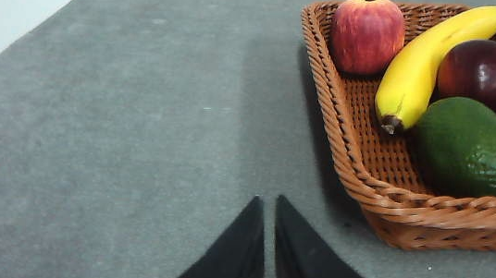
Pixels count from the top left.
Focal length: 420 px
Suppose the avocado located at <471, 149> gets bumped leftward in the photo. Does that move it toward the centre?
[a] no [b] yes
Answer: [b]
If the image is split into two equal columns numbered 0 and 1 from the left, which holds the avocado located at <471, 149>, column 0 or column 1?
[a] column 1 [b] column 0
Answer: [a]
